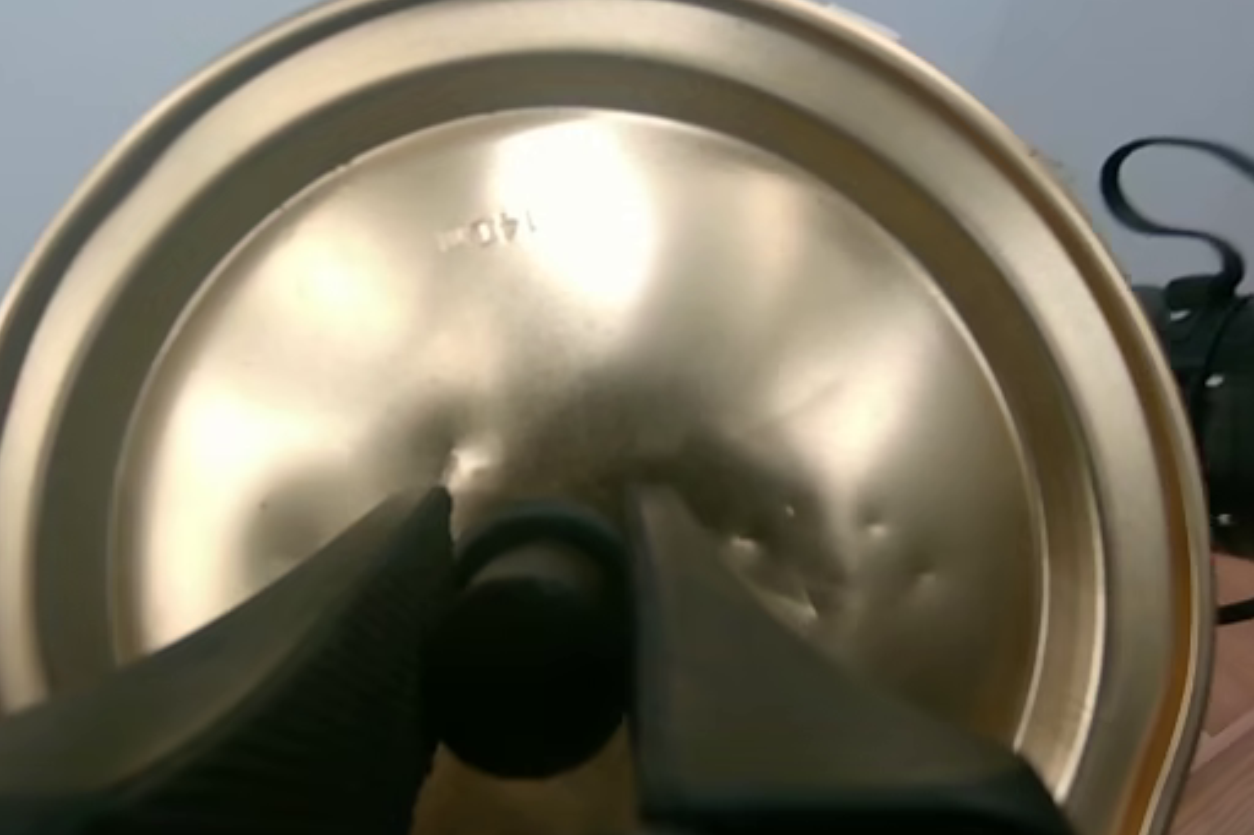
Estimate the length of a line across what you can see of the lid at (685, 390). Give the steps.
Actual size ≈ 15.8 cm
Edges: (5, 301), (1192, 458)
Size in the image = √((1192 − 5)² + (458 − 301)²) = 1197 px
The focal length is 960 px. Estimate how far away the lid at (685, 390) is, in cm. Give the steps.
Distance from the camera = focal length × actual size ÷ size in the image = 960 × 15.8 ÷ 1197 = 12.7 cm
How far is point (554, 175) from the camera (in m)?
0.135
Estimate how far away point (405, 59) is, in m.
0.128
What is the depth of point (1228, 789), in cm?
50.2
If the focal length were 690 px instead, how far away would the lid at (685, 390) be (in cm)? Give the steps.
Distance from the camera = focal length × actual size ÷ size in the image = 690 × 15.8 ÷ 1197 = 9.1 cm
